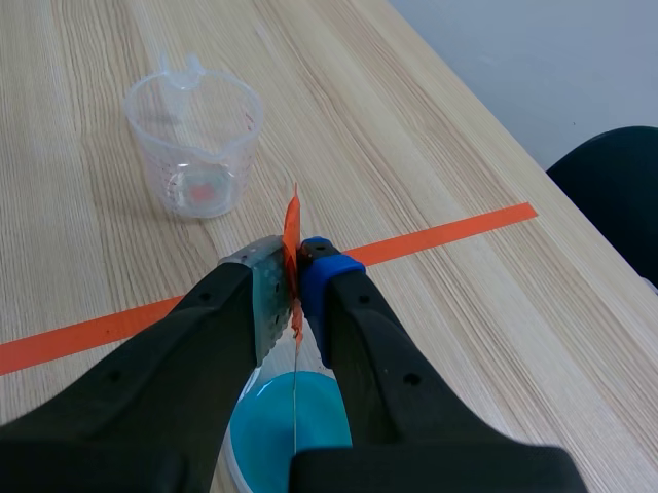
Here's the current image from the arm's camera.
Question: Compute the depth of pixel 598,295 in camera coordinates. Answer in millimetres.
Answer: Somewhere near 385 millimetres.

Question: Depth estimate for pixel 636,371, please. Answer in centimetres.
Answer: Somewhere near 34.4 centimetres.

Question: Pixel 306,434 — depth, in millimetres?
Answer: Pixel 306,434 sits about 247 millimetres away.

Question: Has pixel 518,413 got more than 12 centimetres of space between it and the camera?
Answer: Yes

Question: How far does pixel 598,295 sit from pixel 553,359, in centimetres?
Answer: About 10.3 centimetres, straight-line.

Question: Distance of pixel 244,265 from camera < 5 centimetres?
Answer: No

